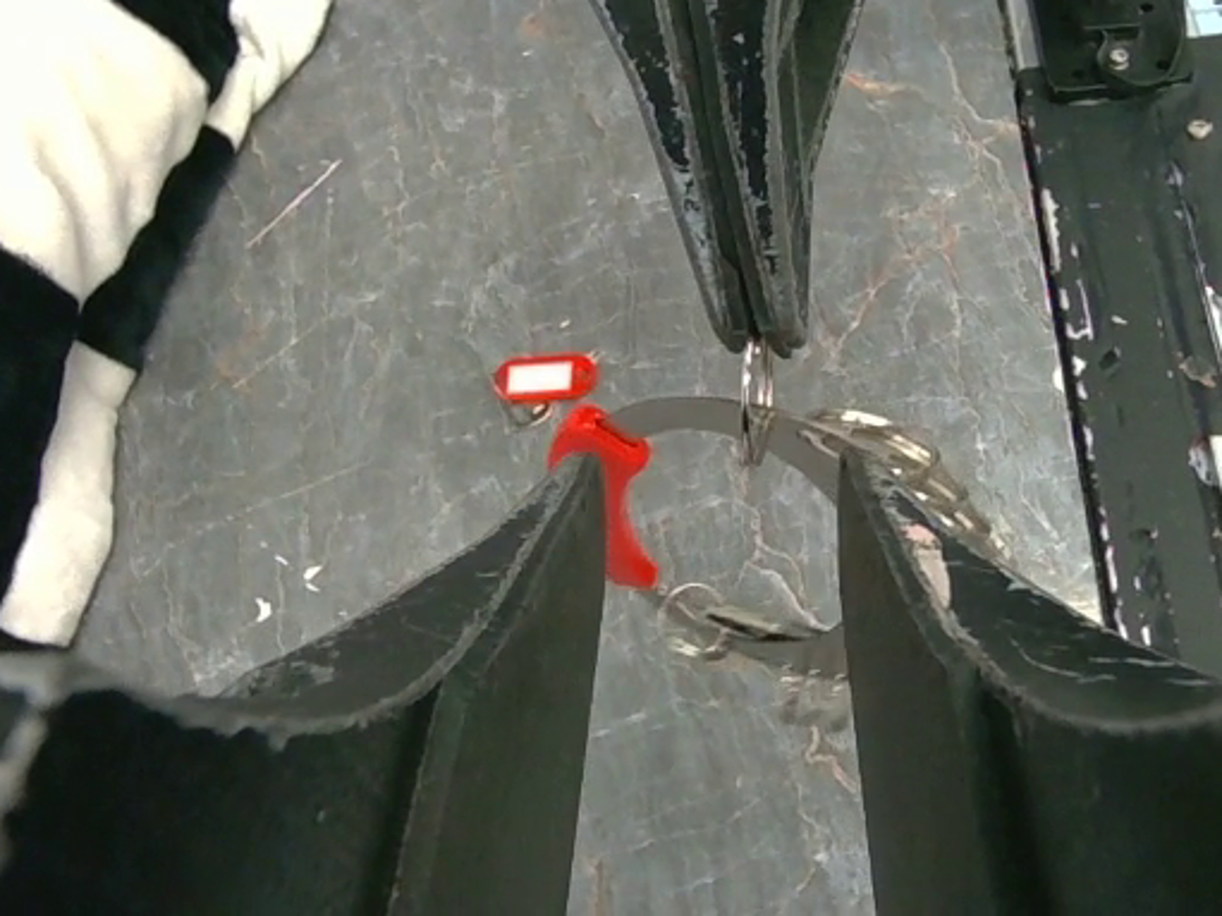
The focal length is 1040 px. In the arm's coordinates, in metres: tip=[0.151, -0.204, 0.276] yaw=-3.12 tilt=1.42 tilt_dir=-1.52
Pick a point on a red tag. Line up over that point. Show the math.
Red tag: at (555, 376)
Where the gripper would land: (878, 765)
Error right in the picture ≈ -0.133 m
Error up in the picture ≈ 0.172 m
Picture right, in the arm's axes = (cos(yaw), sin(yaw)) = (cos(-3.12), sin(-3.12)) = (-1.000, -0.022)
Picture up, in the arm's axes = (-sin(yaw), cos(yaw)) = (0.022, -1.000)
Move = error right * picture right + error up * picture up = -0.133 * (-1.000, -0.022) + 0.172 * (0.022, -1.000) = (0.137, -0.169) m
Goal = tip + move = (0.151, -0.204) + (0.137, -0.169) = (0.288, -0.373) m
Length of the move = sqrt(0.137^2 + (-0.169)^2) = 0.218 m
Lined up before the move (within 0.02 m)? 0.218 >= 0.02, so no
